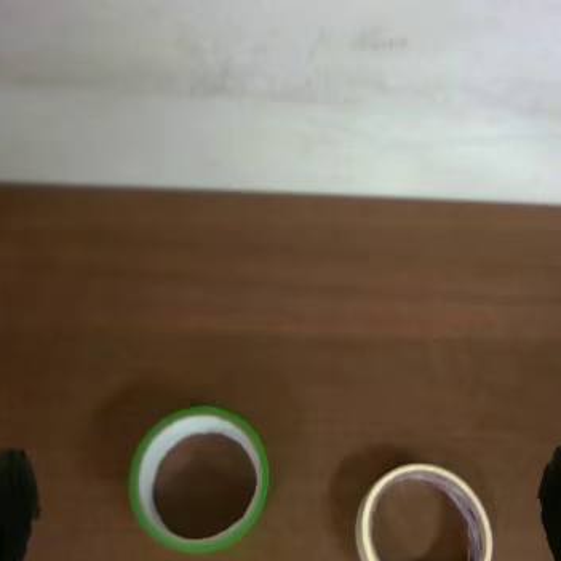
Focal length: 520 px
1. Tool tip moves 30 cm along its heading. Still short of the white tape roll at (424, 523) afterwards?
No
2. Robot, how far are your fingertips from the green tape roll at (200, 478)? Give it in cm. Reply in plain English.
The green tape roll at (200, 478) sits 31 cm from the gripper's fingertips.
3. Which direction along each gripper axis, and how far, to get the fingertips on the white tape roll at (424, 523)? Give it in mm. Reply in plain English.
The TCP reaches the white tape roll at (424, 523) after a tool-frame translation of 96 mm right, 247 mm down and 193 mm forward.
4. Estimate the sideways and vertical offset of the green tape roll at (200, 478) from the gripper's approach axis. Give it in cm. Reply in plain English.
The sideways and vertical offset from the gripper's axis to the green tape roll at (200, 478) is 7 cm left and 22 cm down.
